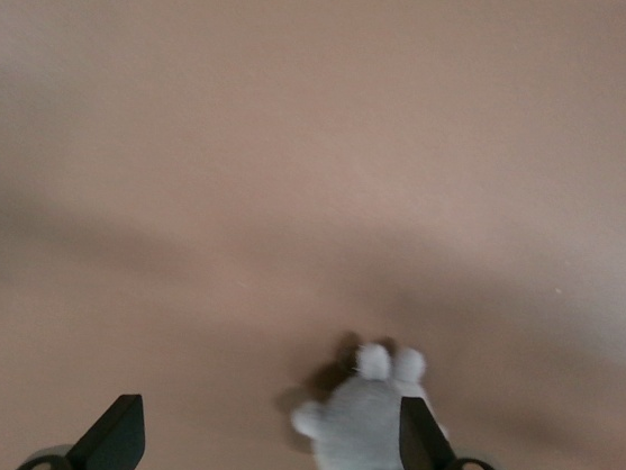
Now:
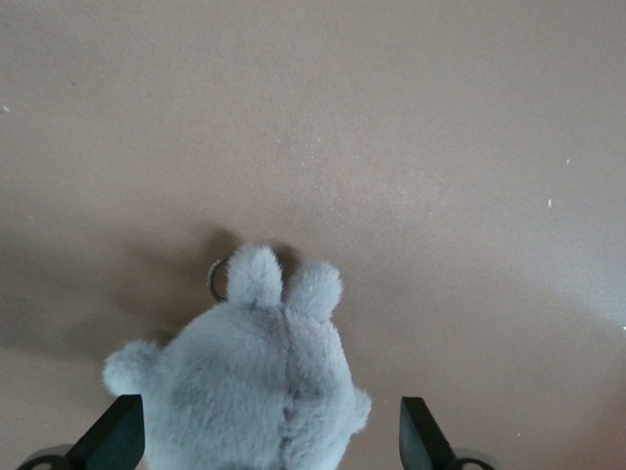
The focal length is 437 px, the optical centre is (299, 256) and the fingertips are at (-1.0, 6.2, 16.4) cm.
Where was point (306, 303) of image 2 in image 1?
[403, 374]
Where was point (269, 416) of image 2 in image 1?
[392, 442]
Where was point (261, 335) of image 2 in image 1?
[381, 396]
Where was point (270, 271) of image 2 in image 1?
[382, 358]
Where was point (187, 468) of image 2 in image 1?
out of view
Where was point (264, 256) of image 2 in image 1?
[377, 350]
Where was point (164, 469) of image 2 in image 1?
out of view
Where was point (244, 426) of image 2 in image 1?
[379, 448]
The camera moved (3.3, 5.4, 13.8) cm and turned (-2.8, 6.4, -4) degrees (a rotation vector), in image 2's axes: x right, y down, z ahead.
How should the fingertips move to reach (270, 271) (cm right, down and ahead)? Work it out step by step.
Same point in image 1: (382, 358)
Lens distortion: small
With the camera's turn undone = (382, 358) rotated by (2.8, -6.4, 4) degrees = (325, 338)
Disparity in y = 338 - 271 = 67 px
Pixels from centre = 338 - 256 = 82 px
Depth = (focal length * move down - pixels from centre * move ahead) / disparity = (437 * 5.4 - 82 * 13.8) / 67 = (2359.8 - 1131.6) / 67 = 1228.2 / 67 = 18.3 cm
Right of the camera = (x - centre x) * depth / focal length = (270 - 299) * 18.3 / 437 = -1.2 cm
Down from the camera = (y - centre y) * depth / focal length = (271 - 256) * 18.3 / 437 = 0.6 cm
Offset = (right, down, depth) - fingertips = (-1.2, 0.6, 18.3) - (-1.0, 6.2, 16.4) = (-0.2, -5.6, 1.9) cm
If I closed now, would that point be between the fingertips? no
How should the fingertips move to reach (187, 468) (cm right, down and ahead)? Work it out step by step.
Same point in image 1: out of view, so can't triangulate
Estimated depth ~ 14.9 cm
Right of the camera = (x - centre x) * depth / focal length = (187 - 299) * 14.9 / 437 = -3.8 cm
Down from the camera = (y - centre y) * depth / focal length = (468 - 256) * 14.9 / 437 = 7.2 cm
Offset = (right, down, depth) - fingertips = (-3.8, 7.2, 14.9) - (-1.0, 6.2, 16.4) = (-2.8, 1.0, -1.5) cm
If I closed now, would that point be between the fingertips? maybe
